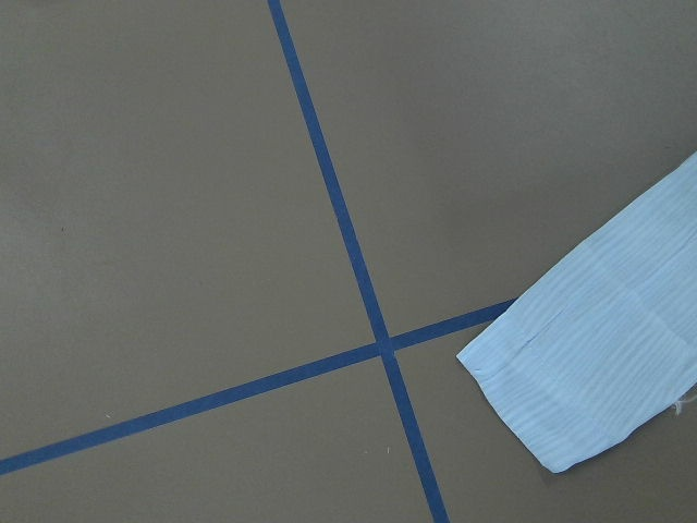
Tell me the distance between the camera and the surface at (x=579, y=380). Use a full sentence. -> Relative to the camera, the surface at (x=579, y=380) sits at a depth of 349 mm.
How far would I have to move to get from the surface at (x=93, y=378) to the surface at (x=579, y=380) in a straight line? Use a full sentence. -> The actual distance between the surface at (x=93, y=378) and the surface at (x=579, y=380) is close to 341 mm.
Quick one: depth of the surface at (x=228, y=506)? Use a full sentence. -> Looking through the camera, the surface at (x=228, y=506) is about 339 mm away.
